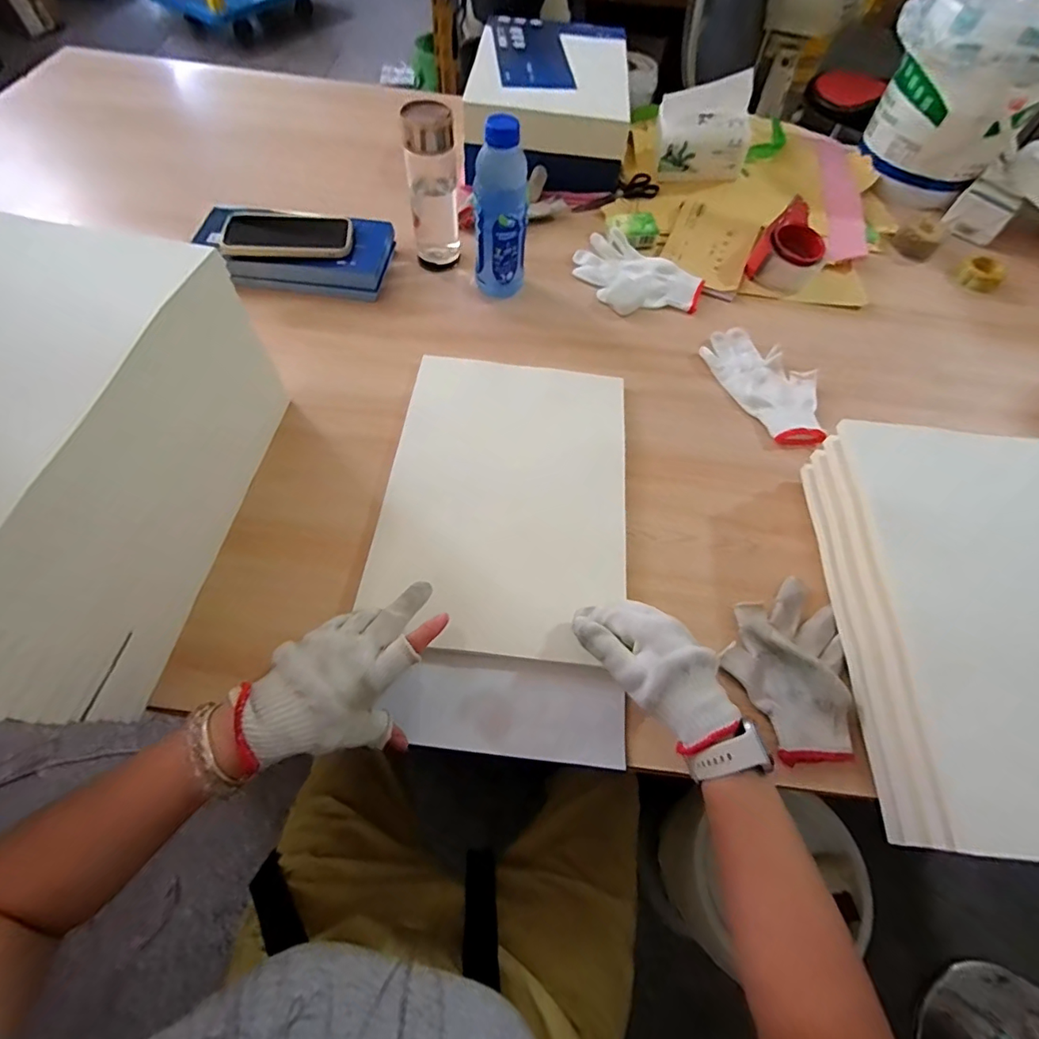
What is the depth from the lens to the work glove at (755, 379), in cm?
65.1
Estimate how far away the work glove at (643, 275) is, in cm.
73.9
